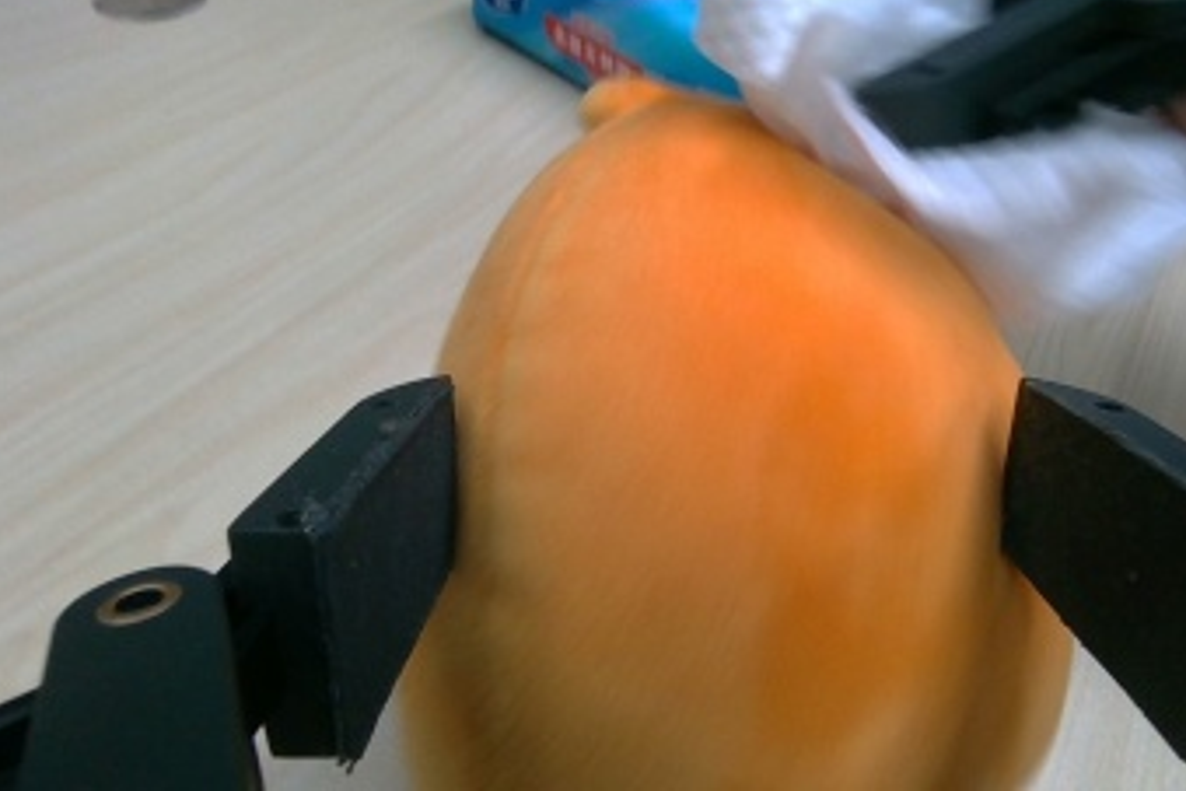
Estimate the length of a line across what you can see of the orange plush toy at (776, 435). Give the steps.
Actual size ≈ 7.1 cm
Edge pixels: (460, 435), (1005, 435)
Size in the image = 1005 − 460 = 545 px
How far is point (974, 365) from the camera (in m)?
0.101
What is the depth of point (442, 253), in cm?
26.7
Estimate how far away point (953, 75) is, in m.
0.111
